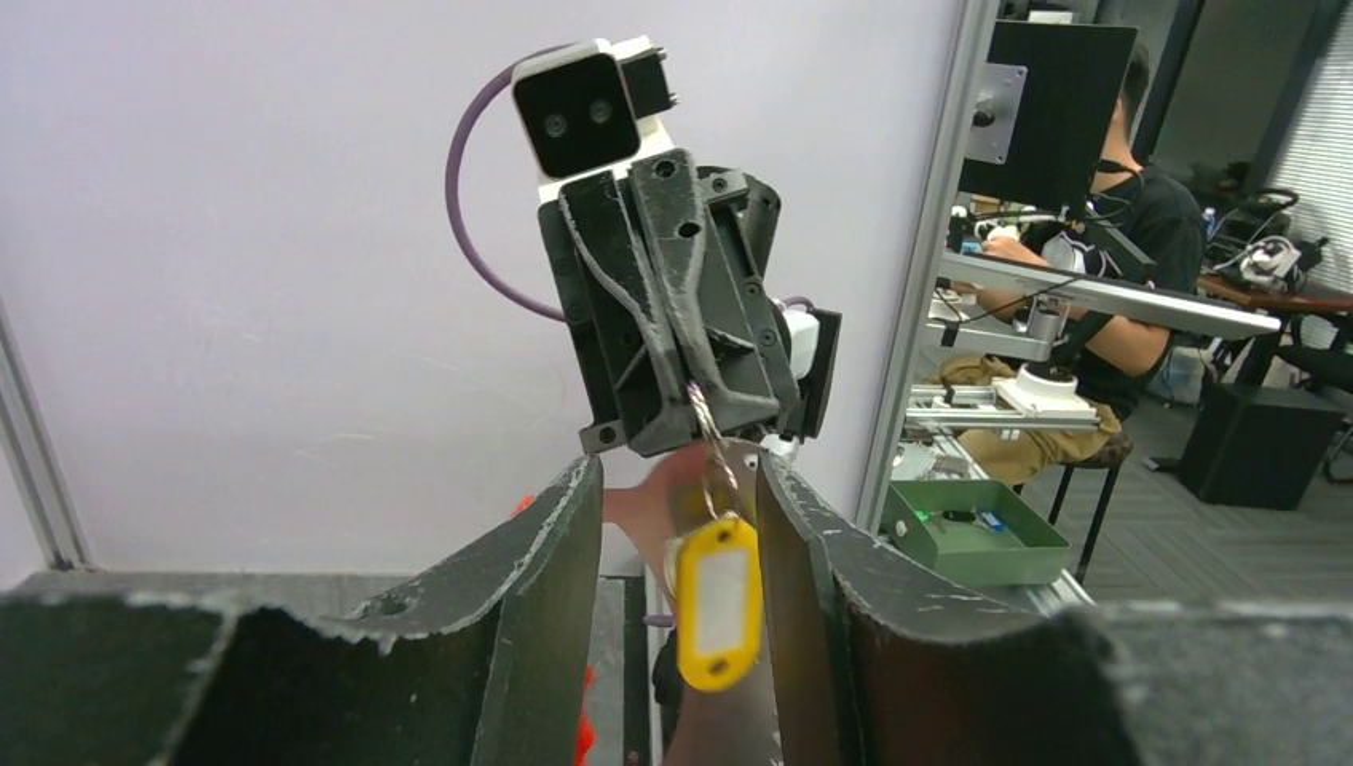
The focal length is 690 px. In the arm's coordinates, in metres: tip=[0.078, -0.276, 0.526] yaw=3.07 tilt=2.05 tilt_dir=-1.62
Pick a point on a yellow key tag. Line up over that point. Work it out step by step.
Yellow key tag: at (717, 557)
Going straight down, the gripper lands at: (673, 598)
Error right in the picture: about 0.010 m
Error up in the picture: about 0.006 m
Picture right, in the arm's axes = (cos(yaw), sin(yaw)) = (cos(3.07), sin(3.07)) = (-0.997, 0.072)
Picture up, in the arm's axes = (-sin(yaw), cos(yaw)) = (-0.072, -0.997)
Move = error right * picture right + error up * picture up = 0.010 * (-0.997, 0.072) + 0.006 * (-0.072, -0.997) = (-0.010, -0.005) m
New position = tip + move = (0.078, -0.276) + (-0.010, -0.005) = (0.068, -0.281) m
Length of the move = sqrt((-0.010)^2 + (-0.005)^2) = 0.011 m
Already lined up (within 0.02 m)? 0.011 < 0.02, so yes
